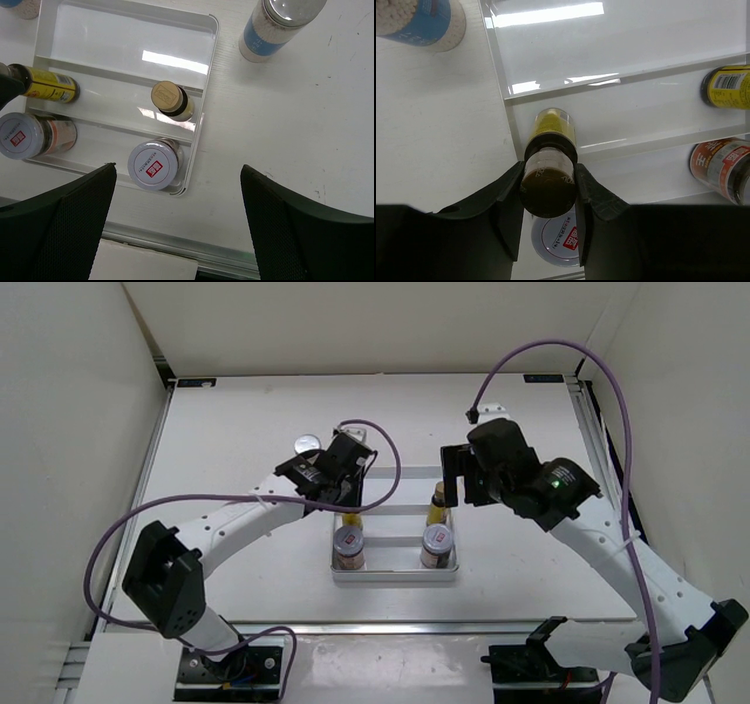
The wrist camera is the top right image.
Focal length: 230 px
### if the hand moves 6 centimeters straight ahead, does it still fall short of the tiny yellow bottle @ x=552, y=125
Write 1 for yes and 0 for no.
0

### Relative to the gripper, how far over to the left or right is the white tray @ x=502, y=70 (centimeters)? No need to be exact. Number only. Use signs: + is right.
-6

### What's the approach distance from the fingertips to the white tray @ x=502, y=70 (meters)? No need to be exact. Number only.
0.13

